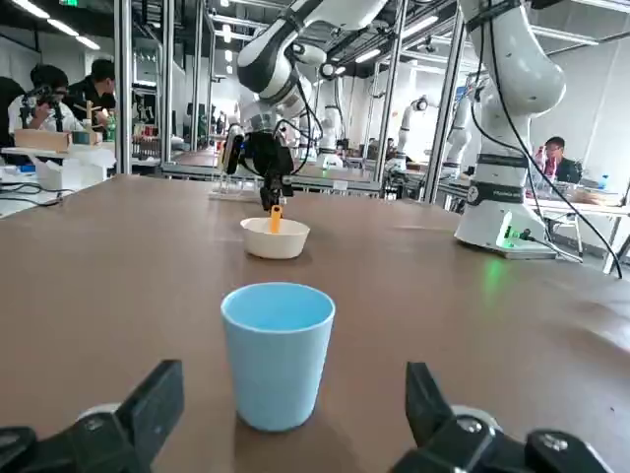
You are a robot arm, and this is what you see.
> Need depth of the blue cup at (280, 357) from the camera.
237 mm
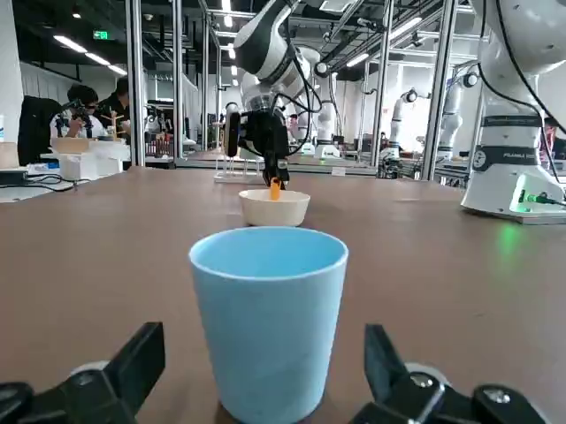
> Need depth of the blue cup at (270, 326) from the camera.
146 mm
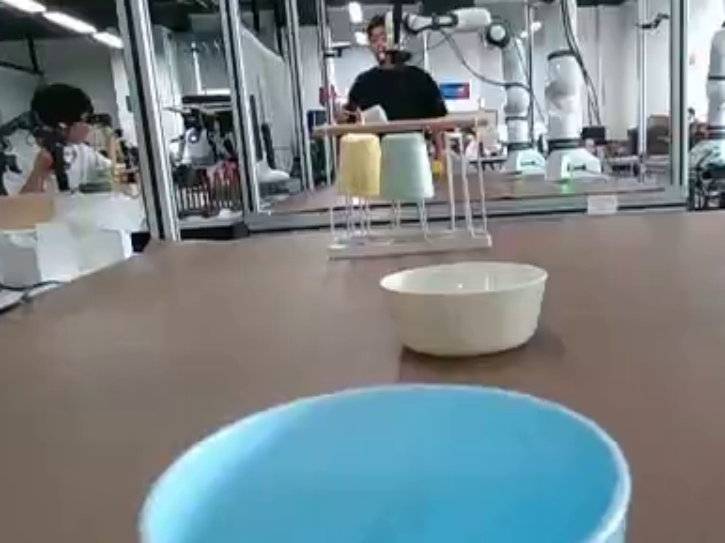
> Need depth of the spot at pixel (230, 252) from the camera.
1166 mm
